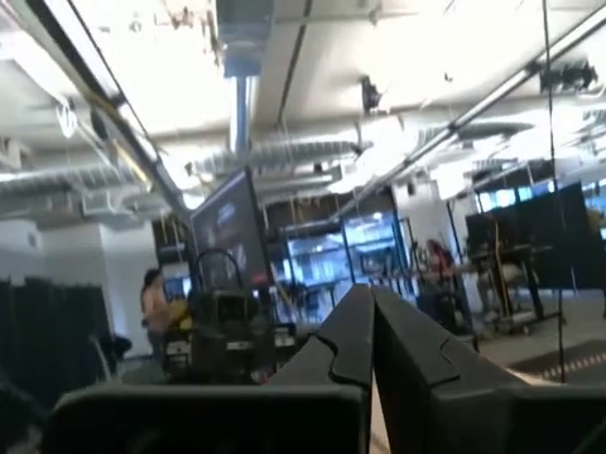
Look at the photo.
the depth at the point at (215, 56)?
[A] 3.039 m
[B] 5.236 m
A

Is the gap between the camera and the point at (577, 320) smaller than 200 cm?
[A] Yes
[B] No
B

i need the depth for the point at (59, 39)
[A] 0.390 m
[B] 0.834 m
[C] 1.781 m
C

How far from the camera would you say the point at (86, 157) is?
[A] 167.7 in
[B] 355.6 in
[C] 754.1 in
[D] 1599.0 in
A

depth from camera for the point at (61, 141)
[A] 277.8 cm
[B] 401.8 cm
B

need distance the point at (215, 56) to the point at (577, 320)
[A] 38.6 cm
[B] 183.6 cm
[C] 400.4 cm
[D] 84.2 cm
C

